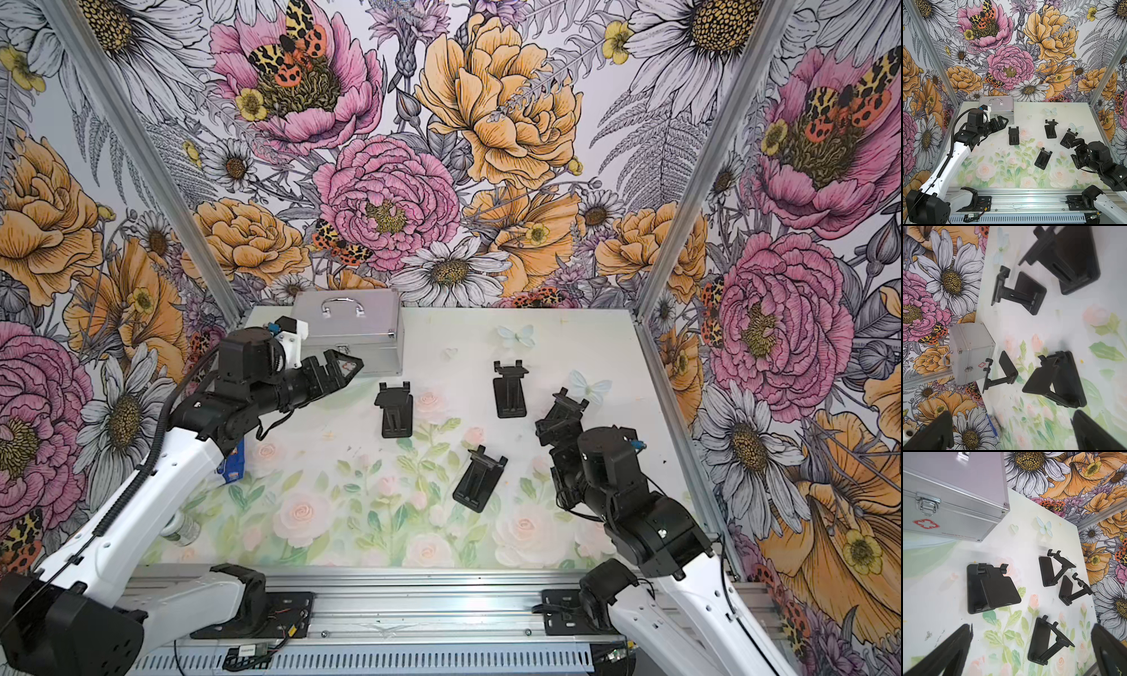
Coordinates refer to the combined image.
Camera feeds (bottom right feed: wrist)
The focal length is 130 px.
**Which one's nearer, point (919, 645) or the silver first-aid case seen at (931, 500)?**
the silver first-aid case seen at (931, 500)

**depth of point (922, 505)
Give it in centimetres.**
22.3cm

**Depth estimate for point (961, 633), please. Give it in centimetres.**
8.9cm

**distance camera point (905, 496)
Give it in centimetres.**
20.3cm

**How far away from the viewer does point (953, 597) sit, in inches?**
12.2in

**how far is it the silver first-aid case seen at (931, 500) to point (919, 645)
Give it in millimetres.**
242mm

